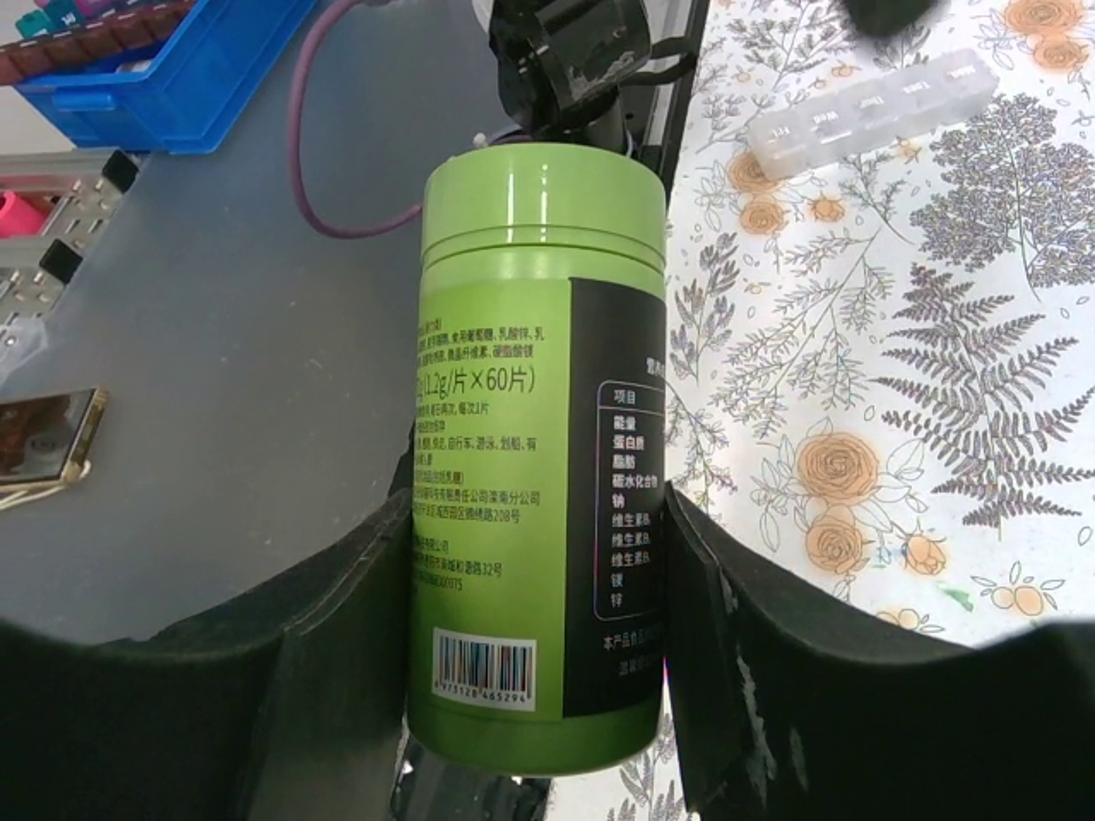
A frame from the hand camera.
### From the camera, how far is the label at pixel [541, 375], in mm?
112 mm

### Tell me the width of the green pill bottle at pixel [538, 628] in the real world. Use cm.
4.5 cm

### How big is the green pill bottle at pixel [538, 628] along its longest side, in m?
0.104 m

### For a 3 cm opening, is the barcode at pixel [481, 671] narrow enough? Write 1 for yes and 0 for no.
1

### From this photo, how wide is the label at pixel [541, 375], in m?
0.045 m

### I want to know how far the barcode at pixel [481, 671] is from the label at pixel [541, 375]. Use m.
0.049 m

